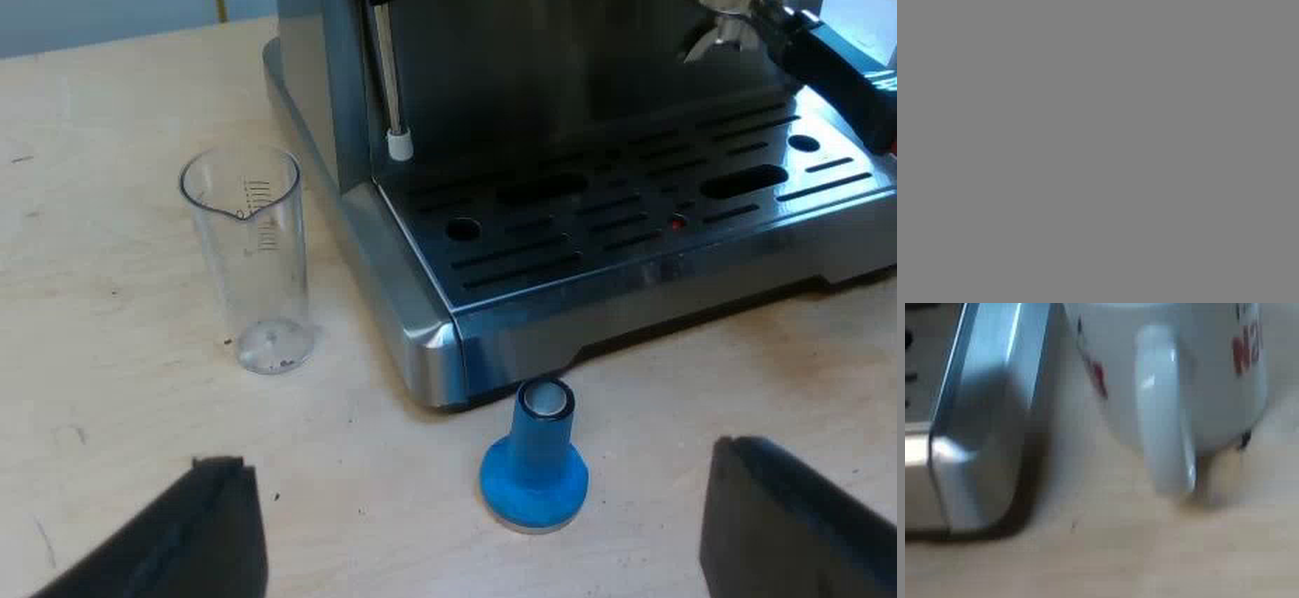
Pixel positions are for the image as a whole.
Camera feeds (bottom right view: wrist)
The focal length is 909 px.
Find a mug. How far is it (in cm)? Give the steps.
Pixel: (1163, 323)
Endpoints: (1084, 362), (1259, 310)
Size in the image = √((1259 - 1084)² + (362 - 310)²) = 183 px
Real size ≈ 7.6 cm
Distance from the camera = focal length × real size / size in the image = 909 × 7.6 / 183 = 37.8 cm
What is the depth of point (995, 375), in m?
0.39
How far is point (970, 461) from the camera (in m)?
0.36
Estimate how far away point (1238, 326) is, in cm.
36.6
